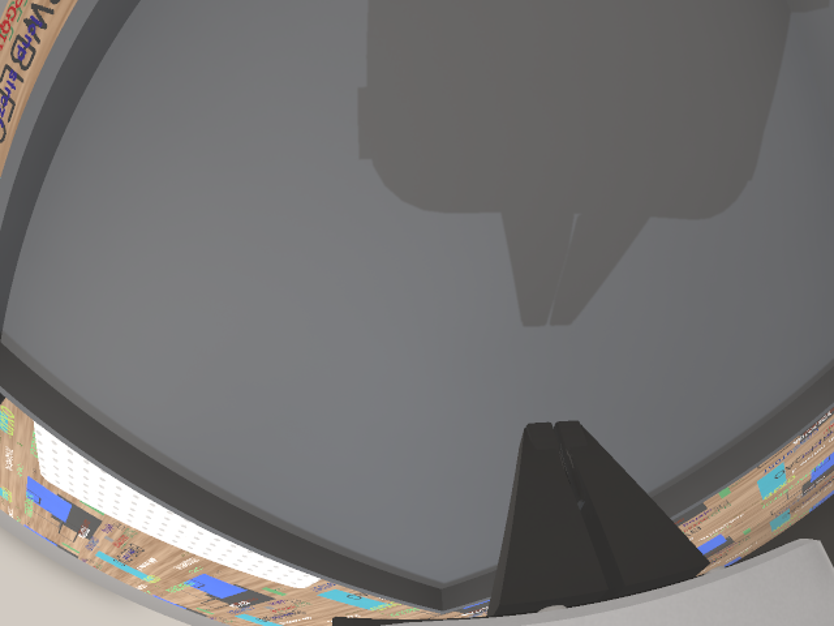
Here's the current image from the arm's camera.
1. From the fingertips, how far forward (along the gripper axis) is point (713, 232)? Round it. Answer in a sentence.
For the fingertips to be even with point (713, 232), the arm must advance 3 cm.
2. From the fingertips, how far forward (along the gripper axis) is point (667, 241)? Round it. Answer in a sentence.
For the fingertips to be even with point (667, 241), the arm must advance 3 cm.
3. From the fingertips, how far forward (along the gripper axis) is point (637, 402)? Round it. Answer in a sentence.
For the fingertips to be even with point (637, 402), the arm must advance 3 cm.
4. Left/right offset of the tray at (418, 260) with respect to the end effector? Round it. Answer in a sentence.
Seen from the wrist camera, the tray at (418, 260) is offset from the fingertips by 4 cm left.
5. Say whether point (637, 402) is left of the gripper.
No.
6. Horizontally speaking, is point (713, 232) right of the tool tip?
Yes.
